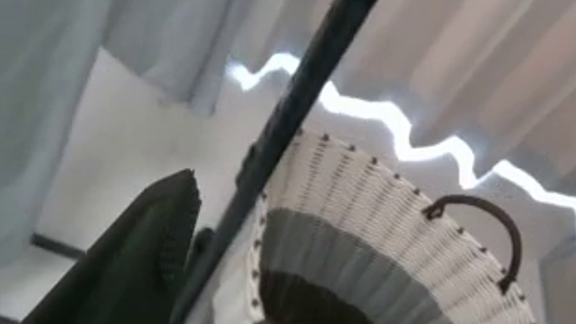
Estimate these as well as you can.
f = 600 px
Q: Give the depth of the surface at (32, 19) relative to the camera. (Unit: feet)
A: 1.7
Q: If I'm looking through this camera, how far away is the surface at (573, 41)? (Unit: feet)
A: 4.0
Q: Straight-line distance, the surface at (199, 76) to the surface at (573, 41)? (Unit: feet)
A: 2.9
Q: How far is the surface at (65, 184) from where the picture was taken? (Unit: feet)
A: 3.6
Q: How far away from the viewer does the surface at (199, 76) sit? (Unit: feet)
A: 2.3
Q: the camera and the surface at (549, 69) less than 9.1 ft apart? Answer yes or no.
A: yes
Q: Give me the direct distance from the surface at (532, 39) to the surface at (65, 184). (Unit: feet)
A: 3.1
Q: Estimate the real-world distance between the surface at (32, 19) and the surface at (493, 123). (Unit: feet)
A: 3.9
